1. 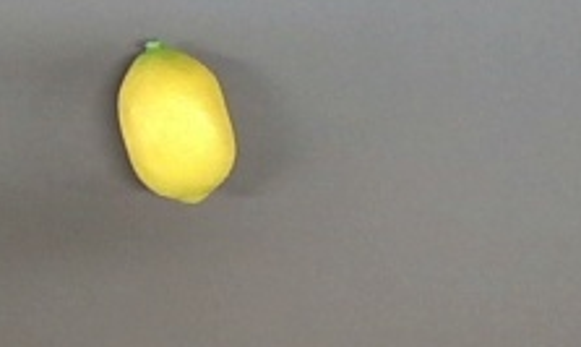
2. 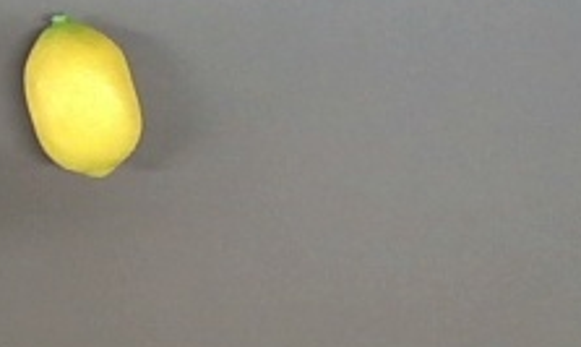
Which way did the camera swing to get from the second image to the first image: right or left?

left

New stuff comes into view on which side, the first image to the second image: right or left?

right

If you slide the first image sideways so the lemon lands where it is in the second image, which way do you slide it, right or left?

left

